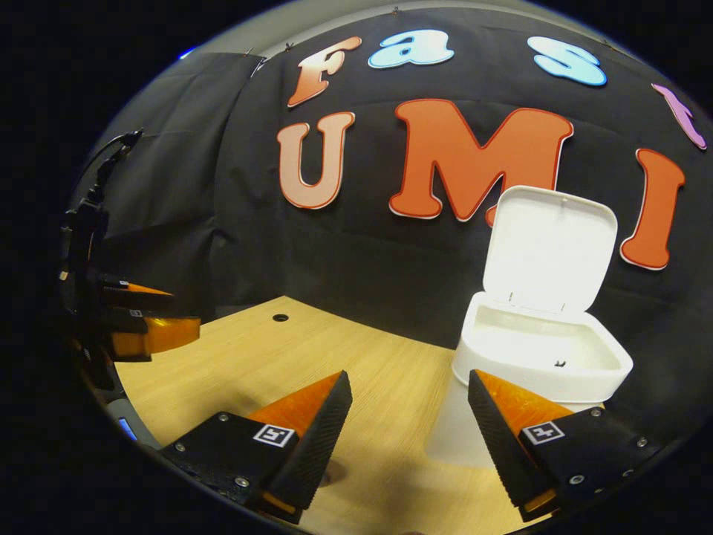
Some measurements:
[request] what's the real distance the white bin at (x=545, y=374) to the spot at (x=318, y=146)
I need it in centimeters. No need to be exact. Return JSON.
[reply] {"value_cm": 66}
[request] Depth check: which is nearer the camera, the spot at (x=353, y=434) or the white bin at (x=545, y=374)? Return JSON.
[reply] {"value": "white bin at (x=545, y=374)"}
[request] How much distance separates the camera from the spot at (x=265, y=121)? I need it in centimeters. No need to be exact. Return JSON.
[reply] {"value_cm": 55}
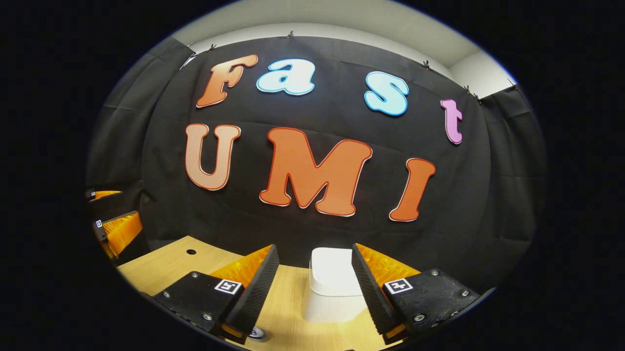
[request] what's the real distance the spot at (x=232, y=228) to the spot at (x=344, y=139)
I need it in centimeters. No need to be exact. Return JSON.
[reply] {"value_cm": 60}
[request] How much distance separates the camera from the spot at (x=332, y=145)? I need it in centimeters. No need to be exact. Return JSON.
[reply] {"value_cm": 48}
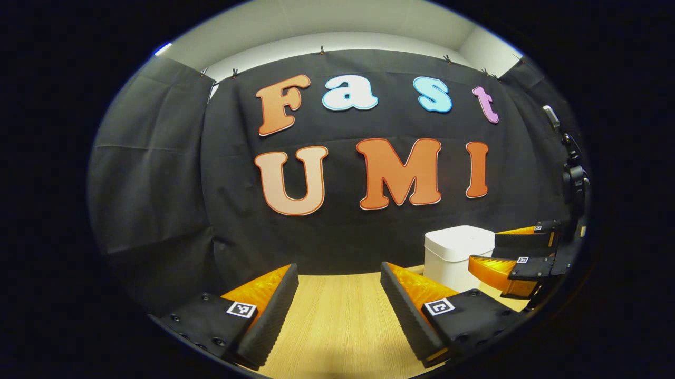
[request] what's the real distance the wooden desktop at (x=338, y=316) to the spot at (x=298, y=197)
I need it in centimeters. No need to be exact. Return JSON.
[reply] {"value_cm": 41}
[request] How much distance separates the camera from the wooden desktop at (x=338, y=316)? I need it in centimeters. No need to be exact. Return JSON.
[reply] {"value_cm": 33}
